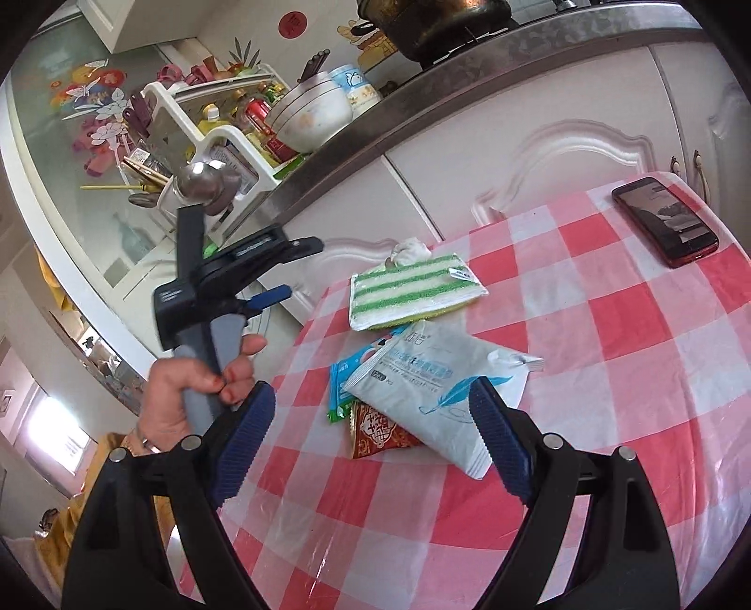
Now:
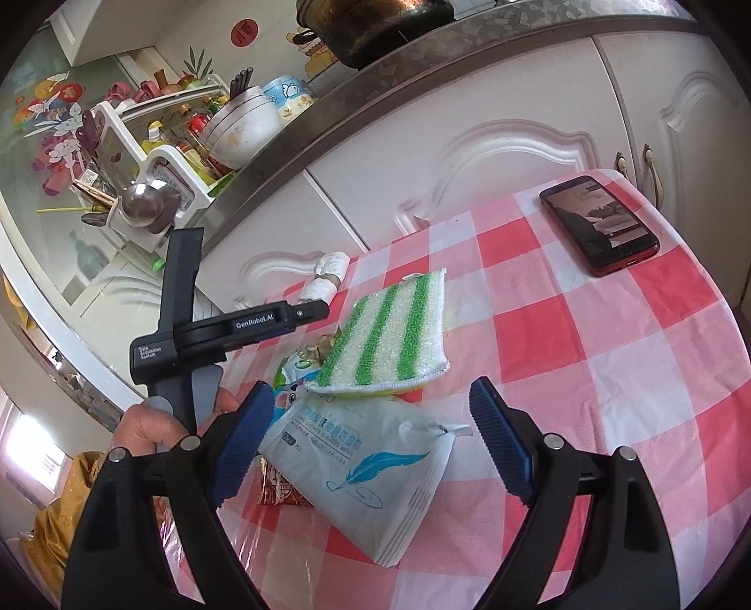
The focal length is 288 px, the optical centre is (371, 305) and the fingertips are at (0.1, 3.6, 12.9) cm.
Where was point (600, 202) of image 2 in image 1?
[666, 201]
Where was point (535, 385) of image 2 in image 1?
[634, 360]
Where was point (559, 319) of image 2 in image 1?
[646, 303]
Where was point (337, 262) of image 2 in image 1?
[412, 249]
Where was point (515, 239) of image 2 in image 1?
[596, 232]
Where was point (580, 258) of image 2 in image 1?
[657, 251]
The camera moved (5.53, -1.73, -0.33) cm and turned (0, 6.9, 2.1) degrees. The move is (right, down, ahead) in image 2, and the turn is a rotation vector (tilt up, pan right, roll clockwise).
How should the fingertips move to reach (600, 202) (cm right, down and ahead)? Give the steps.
In image 1: (666, 201)
Lens distortion: too large to triangulate
Estimated depth ≈ 18.4 cm
Right of the camera ≈ 20.4 cm
Down from the camera ≈ -9.3 cm
From the fingertips = (right, down, depth) - fingertips = (20.4, -9.3, 18.4) - (0.1, 3.6, 12.9) = (20.3, -12.9, 5.5) cm
Between the fingers? no
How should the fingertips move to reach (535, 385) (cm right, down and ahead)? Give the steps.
In image 1: (634, 360)
Lens distortion: too large to triangulate
Estimated depth ≈ 14.3 cm
Right of the camera ≈ 9.5 cm
Down from the camera ≈ 4.7 cm
From the fingertips = (right, down, depth) - fingertips = (9.5, 4.7, 14.3) - (0.1, 3.6, 12.9) = (9.4, 1.1, 1.4) cm
Between the fingers? no
